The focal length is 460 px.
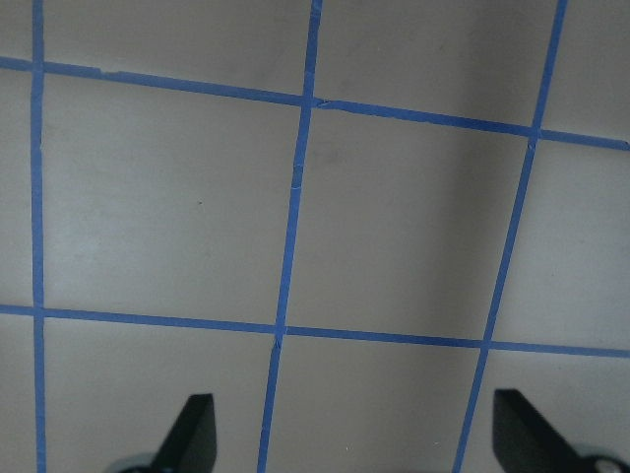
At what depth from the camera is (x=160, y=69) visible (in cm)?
42.2

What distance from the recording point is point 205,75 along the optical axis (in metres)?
0.428

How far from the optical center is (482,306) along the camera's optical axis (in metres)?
0.514

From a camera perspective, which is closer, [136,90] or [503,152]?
[136,90]

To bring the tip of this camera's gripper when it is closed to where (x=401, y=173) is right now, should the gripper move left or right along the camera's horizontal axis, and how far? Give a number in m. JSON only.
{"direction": "right", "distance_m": 0.074}

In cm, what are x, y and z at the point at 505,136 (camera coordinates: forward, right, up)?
(47.1, 19.4, 10.3)

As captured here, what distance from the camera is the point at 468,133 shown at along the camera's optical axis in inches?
18.35

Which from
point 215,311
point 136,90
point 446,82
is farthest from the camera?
point 215,311

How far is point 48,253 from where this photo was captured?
0.451 meters

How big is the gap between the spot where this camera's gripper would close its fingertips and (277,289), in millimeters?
329

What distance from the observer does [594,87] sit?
0.468m

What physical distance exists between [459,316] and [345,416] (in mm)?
174

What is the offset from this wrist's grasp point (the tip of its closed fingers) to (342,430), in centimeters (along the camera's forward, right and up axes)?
(37.3, 1.7, -16.7)

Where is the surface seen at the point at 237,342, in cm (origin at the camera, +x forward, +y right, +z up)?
(49.4, -8.6, -11.4)

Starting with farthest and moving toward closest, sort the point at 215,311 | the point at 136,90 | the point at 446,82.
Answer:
the point at 215,311, the point at 446,82, the point at 136,90

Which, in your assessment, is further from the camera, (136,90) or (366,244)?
(366,244)

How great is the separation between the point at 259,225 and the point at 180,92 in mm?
146

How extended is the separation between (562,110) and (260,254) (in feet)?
1.132

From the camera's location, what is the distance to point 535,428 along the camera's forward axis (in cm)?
11.9

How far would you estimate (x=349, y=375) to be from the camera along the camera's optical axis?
0.517 m

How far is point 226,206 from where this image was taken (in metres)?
0.458

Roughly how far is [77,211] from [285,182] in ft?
0.670

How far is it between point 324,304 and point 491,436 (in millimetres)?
272

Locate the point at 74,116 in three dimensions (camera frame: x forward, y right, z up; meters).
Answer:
(0.424, -0.225, 0.111)

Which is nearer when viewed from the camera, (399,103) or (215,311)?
(399,103)

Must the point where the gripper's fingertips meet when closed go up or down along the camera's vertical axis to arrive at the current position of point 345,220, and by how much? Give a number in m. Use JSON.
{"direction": "up", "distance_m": 0.075}

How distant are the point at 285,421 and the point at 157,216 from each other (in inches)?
10.62
